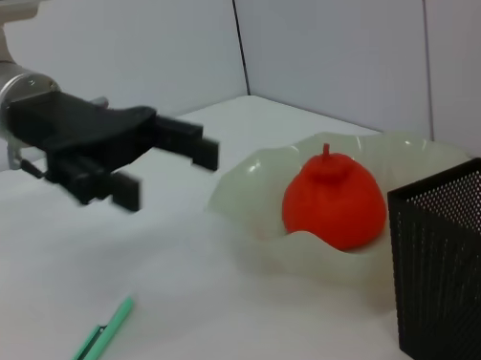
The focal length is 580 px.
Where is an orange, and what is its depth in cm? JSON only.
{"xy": [334, 202], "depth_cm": 47.5}
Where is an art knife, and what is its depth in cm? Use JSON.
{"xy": [103, 337], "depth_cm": 42.9}
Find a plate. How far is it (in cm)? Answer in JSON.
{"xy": [251, 194], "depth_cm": 55.2}
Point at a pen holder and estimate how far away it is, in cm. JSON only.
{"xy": [438, 260], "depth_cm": 30.9}
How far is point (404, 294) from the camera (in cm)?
34.8
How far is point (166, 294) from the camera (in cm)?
47.8
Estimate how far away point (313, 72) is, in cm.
81.7
